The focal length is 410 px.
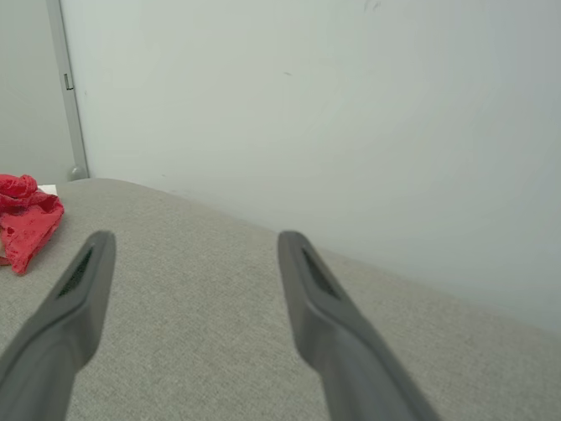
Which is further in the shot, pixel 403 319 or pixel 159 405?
pixel 403 319

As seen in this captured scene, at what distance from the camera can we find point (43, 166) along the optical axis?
0.88 meters

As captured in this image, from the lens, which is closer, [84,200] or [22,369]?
[22,369]

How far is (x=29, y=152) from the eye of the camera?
2.771 feet

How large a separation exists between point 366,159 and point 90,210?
0.39 m

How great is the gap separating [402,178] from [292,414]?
40.1cm

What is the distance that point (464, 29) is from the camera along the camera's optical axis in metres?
0.51

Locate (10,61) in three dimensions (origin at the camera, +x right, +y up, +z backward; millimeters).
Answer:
(-559, 316, -760)

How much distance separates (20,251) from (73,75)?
67.8cm

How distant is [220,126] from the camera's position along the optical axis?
0.72m

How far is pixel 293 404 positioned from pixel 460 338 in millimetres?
170

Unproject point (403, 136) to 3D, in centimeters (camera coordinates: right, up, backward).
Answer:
(15.6, 9.7, -57.9)

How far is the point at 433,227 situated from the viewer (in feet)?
1.97

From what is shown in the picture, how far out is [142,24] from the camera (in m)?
0.74

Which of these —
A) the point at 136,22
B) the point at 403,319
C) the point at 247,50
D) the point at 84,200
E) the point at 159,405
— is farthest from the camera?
the point at 136,22

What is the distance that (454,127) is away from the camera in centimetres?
54.7

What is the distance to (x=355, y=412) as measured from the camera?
6.8 cm

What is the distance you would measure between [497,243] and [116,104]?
0.73 metres

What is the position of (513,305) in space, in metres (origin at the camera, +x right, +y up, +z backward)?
(0.291, -0.121, -0.582)

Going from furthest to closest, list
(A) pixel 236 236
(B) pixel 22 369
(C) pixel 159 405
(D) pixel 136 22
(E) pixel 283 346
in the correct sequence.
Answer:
(D) pixel 136 22, (A) pixel 236 236, (E) pixel 283 346, (C) pixel 159 405, (B) pixel 22 369

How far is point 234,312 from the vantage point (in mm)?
356

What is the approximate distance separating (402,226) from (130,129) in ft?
1.90

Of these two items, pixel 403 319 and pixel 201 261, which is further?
pixel 201 261
